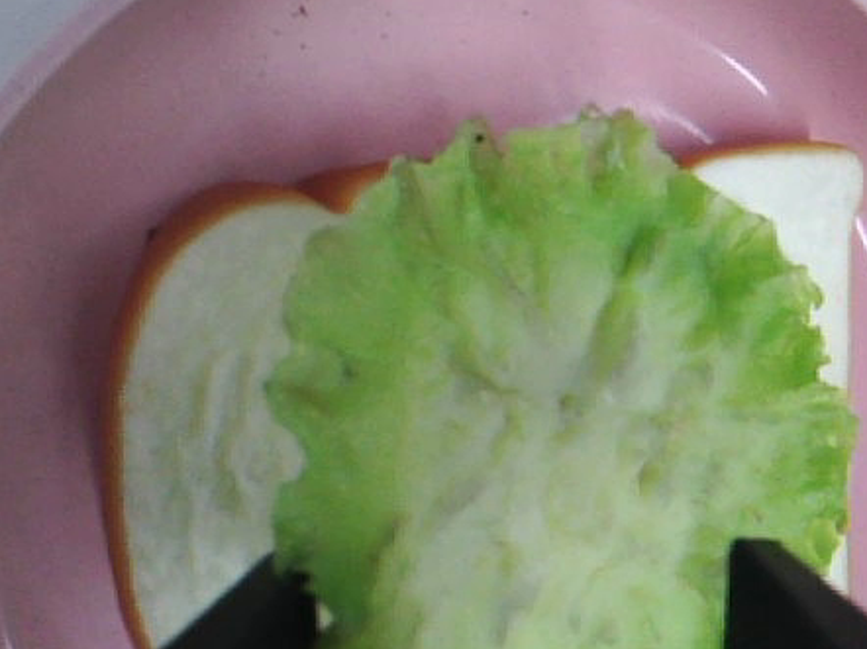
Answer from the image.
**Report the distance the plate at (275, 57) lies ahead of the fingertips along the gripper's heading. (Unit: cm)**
5.5 cm.

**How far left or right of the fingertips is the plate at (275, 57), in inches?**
Estimate: 1.4 in to the left.

